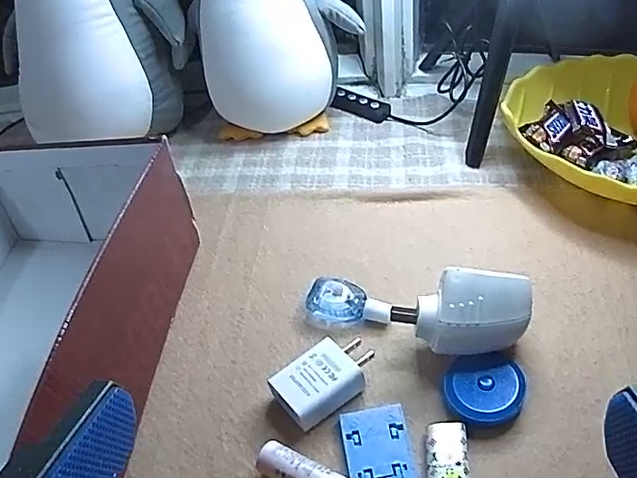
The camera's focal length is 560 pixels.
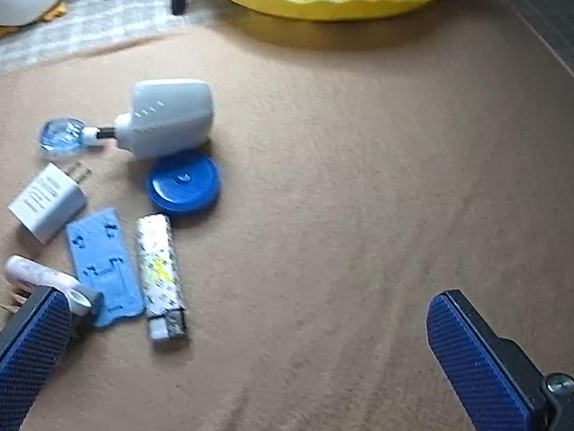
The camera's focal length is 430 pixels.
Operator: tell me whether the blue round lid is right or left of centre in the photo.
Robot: Left.
